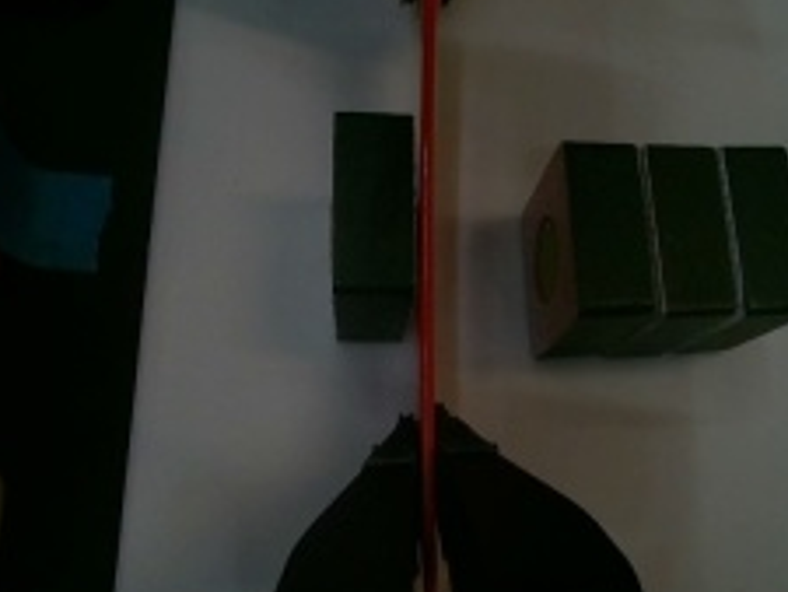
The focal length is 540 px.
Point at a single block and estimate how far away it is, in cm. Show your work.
Pixel: (379, 222)
Edge pixels: (334, 227), (415, 227)
Size in pixels = 415 - 334 = 81 px
Actual size ≈ 1.9 cm
Distance = focal length × actual size / size in pixels = 540 × 1.9 / 81 = 12.7 cm
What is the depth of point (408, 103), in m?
0.171
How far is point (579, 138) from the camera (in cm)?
17.5
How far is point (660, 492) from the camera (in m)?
0.160
